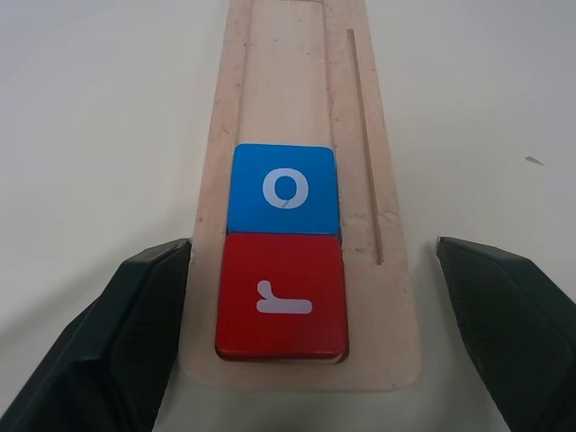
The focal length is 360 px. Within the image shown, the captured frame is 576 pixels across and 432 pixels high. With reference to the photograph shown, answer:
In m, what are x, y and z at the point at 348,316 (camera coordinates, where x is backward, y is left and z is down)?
(-0.091, -0.016, 0.025)

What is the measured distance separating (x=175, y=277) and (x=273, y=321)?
2.6 centimetres

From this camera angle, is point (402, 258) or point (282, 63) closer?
point (402, 258)

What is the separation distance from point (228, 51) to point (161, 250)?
8.9 centimetres

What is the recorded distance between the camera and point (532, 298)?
0.216ft

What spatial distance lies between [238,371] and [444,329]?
0.194 feet

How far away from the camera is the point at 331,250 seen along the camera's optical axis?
0.094 metres

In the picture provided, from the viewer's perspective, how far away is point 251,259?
90 mm

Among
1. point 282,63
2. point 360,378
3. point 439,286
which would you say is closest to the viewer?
point 360,378

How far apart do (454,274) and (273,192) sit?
0.170 ft

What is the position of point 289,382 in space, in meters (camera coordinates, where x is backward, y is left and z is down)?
(-0.083, 0.000, 0.038)

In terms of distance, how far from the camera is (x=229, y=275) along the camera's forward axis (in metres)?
0.087

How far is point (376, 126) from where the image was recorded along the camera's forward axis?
0.123 metres

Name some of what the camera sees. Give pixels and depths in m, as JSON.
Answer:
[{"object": "wooden tray", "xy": [361, 136], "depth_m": 0.121}]

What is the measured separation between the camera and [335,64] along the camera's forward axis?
13.7cm

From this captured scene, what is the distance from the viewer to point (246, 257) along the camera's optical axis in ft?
0.296

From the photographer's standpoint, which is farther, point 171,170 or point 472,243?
point 171,170

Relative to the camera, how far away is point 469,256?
0.274 feet
